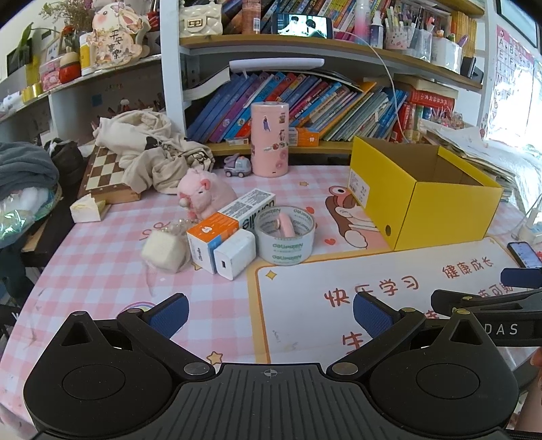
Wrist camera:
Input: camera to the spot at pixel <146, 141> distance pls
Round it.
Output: ~18 in
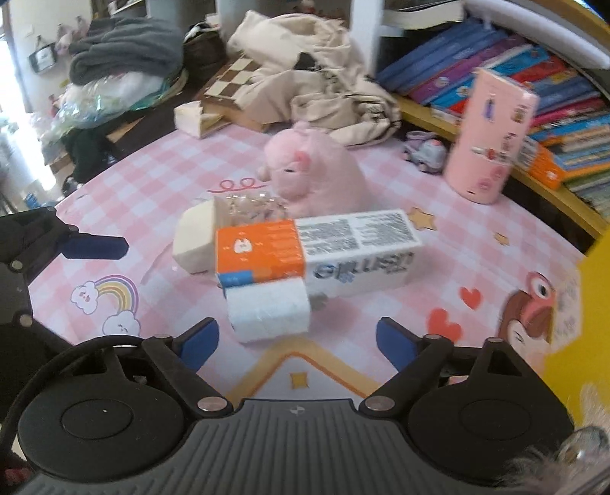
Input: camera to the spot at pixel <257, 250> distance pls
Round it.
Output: ~7 in
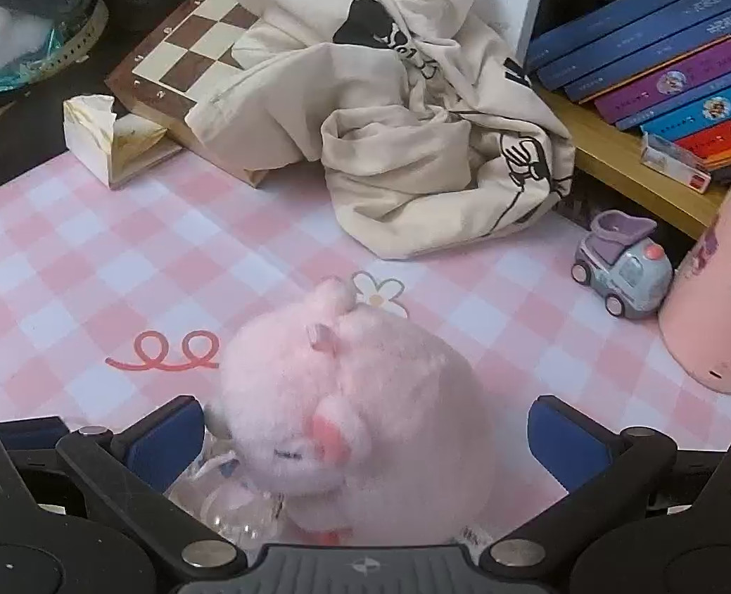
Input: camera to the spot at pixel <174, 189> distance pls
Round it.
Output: ~12 in
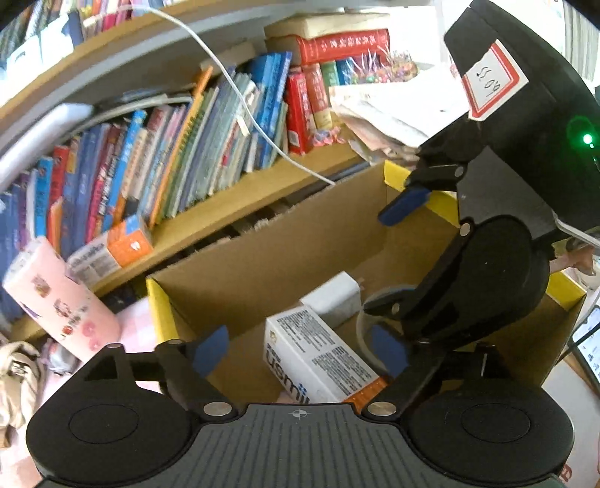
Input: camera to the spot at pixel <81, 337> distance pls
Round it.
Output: ~10 in
